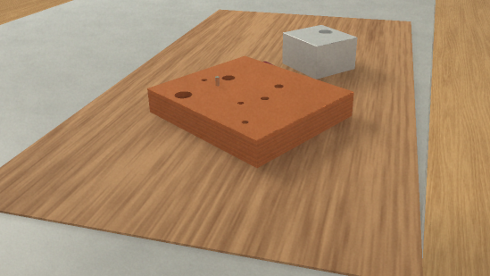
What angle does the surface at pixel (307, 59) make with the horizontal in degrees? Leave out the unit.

90

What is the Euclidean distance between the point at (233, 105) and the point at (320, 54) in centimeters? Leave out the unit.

17.6

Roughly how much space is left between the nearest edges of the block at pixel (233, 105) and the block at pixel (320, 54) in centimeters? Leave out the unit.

5.5

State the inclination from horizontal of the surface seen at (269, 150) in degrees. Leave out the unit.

90

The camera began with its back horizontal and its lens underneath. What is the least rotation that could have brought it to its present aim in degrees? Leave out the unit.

61

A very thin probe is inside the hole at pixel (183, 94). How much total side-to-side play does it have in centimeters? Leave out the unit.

1.9

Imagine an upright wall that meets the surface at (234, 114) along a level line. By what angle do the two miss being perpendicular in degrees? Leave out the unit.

0

